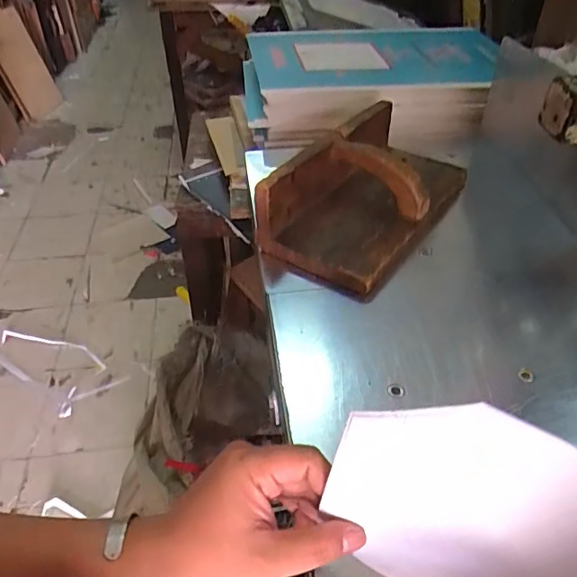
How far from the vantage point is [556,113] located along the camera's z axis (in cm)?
57.3

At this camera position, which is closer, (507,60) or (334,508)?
(334,508)

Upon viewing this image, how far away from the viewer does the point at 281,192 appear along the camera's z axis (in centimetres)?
60.1

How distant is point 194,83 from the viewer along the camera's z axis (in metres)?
2.072

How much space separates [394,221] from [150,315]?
4.073 ft

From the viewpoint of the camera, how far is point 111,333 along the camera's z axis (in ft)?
5.354

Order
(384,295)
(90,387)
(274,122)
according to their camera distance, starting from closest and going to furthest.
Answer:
(384,295) < (274,122) < (90,387)

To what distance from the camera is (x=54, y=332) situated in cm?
159.4

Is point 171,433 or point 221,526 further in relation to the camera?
point 171,433

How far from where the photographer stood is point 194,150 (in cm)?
108.3

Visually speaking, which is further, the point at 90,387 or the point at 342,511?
the point at 90,387

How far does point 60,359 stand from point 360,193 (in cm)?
119.6

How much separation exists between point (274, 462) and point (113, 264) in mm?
1706

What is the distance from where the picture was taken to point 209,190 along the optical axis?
99.1cm

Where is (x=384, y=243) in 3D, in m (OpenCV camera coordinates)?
(0.116, -0.055, 0.613)

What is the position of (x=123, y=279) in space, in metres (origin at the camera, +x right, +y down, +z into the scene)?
(-0.616, -0.035, 1.881)

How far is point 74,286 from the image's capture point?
177.2 centimetres

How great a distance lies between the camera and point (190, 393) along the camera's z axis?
1.046 m

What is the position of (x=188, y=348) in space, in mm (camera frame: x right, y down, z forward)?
(-196, 117, 984)

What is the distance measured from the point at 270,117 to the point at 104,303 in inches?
41.69

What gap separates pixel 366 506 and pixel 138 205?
204.8 cm

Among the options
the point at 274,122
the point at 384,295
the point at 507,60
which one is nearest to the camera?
the point at 384,295

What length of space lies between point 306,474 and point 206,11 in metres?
1.644
